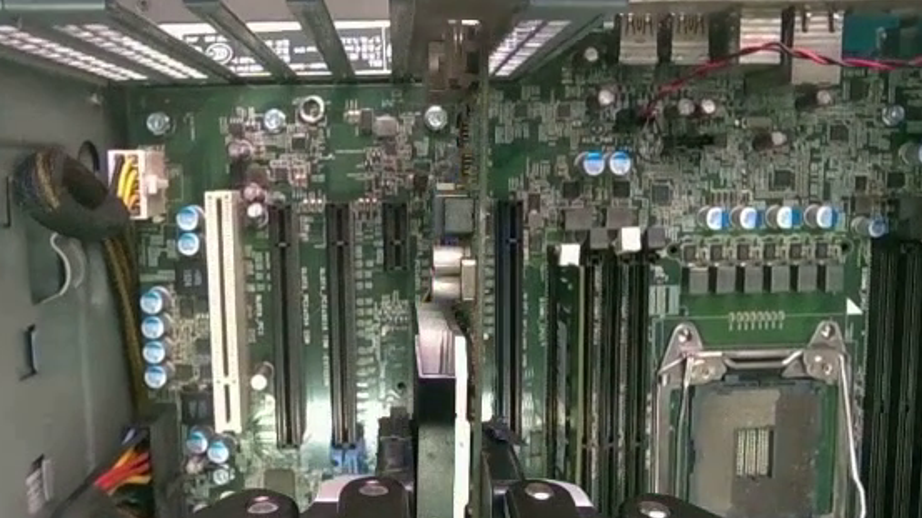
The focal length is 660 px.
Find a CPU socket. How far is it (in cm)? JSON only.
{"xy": [757, 437], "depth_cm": 25.1}
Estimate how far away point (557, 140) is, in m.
0.240
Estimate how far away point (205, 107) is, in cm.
23.6
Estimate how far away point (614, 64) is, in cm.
23.6
